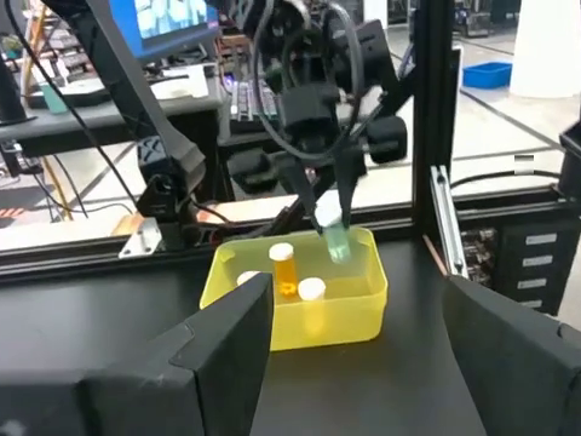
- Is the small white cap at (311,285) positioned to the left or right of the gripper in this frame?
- Left, that's it.
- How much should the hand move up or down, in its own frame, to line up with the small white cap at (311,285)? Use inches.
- The gripper's vertical error to the small white cap at (311,285), expressed in its own frame, is 5.5in down.
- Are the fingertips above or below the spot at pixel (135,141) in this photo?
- The fingertips appear below the spot at pixel (135,141) in the photo.
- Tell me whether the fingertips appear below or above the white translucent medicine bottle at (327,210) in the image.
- The fingertips appear below the white translucent medicine bottle at (327,210) in the image.
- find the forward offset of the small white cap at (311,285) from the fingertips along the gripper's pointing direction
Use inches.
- About 9.9in, forward only.
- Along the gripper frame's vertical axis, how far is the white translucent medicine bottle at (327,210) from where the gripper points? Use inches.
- The up/down offset of the white translucent medicine bottle at (327,210) from the tool axis, in the gripper's own frame, is 2.7in down.
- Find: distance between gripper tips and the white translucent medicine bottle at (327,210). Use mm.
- Around 286mm to the white translucent medicine bottle at (327,210).
